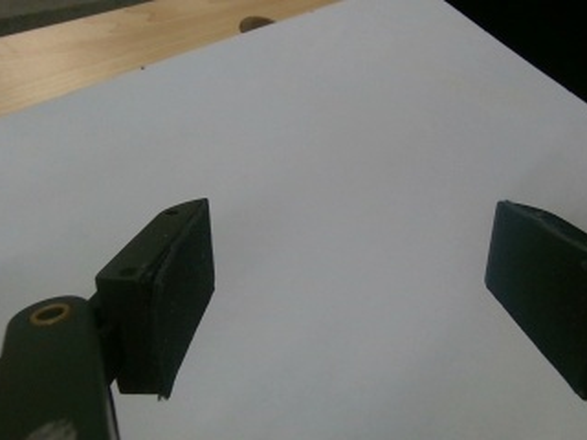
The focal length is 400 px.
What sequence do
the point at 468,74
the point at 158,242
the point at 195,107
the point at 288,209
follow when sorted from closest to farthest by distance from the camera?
the point at 158,242 < the point at 288,209 < the point at 195,107 < the point at 468,74

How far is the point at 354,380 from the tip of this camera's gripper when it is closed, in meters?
0.15

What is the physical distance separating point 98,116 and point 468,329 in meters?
0.30

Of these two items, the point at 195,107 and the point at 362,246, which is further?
the point at 195,107

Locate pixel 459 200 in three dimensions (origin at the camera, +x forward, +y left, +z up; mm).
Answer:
(324, -138, 16)

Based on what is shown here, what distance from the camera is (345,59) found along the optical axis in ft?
1.28

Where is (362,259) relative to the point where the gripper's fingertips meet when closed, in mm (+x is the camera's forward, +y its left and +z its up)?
(163, -33, -25)

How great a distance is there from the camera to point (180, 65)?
33.6cm

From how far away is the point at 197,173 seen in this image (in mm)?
283

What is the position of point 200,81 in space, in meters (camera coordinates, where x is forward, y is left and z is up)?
(0.331, 0.076, 0.114)

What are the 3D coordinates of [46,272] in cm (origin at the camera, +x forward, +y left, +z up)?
(22.9, 13.8, -2.9)

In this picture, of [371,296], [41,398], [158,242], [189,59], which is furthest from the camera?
[189,59]

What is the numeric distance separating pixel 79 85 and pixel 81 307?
0.33 metres

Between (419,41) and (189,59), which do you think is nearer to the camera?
(189,59)

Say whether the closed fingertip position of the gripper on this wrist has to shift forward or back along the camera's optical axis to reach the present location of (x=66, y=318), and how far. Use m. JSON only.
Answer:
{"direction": "back", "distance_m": 0.046}

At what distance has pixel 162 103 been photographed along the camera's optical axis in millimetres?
311

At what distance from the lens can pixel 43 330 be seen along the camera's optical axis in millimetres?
62

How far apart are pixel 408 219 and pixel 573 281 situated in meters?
0.23

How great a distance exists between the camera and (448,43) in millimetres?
450

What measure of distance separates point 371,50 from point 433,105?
89mm

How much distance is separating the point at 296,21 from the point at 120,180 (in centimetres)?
25.5

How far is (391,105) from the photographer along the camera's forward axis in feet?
1.21

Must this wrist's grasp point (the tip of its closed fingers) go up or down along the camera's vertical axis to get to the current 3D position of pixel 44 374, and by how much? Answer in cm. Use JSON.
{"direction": "down", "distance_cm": 1.8}

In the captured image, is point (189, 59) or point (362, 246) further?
point (189, 59)

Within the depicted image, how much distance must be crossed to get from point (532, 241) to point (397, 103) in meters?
0.31

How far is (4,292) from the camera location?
0.719 ft

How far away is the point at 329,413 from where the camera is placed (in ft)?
0.71
